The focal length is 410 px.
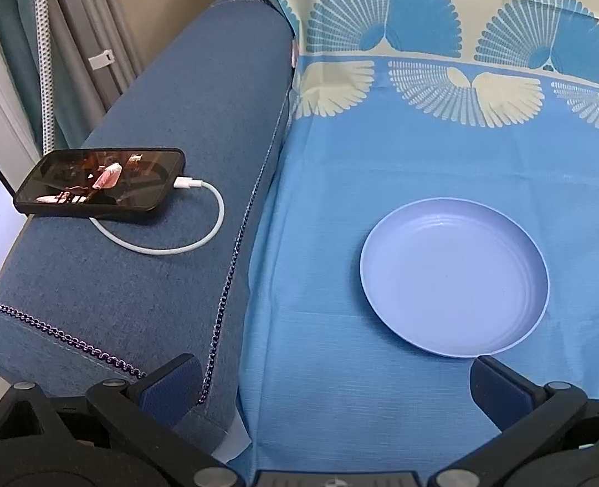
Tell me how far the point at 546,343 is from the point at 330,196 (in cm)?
30.9

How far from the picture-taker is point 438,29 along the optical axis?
24.04 inches

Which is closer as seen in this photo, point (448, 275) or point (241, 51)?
point (448, 275)

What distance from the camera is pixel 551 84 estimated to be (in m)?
0.608

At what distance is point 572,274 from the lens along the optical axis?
1.290ft

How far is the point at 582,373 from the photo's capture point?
1.041 feet

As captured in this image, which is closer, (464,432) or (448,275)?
(464,432)

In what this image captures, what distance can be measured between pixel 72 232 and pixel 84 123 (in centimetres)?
65.2

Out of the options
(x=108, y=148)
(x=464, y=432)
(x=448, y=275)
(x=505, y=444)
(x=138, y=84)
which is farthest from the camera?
(x=138, y=84)

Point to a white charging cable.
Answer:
[221, 212]

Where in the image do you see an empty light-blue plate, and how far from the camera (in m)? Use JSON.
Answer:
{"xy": [454, 277], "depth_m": 0.413}

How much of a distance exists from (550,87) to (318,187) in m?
0.479

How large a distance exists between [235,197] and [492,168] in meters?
0.346

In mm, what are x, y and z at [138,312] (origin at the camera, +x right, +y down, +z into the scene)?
(-119, 49, 285)

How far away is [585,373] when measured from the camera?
0.316m

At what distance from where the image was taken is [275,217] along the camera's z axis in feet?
1.616

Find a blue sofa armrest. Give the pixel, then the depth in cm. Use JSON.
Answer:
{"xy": [174, 199], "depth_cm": 33.6}

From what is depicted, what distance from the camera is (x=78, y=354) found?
25.0 centimetres

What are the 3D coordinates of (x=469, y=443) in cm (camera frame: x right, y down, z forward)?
(14.6, 17.5, 30.8)

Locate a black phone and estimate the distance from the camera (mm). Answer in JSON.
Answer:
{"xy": [102, 185], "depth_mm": 321}

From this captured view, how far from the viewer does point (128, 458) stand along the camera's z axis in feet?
0.203
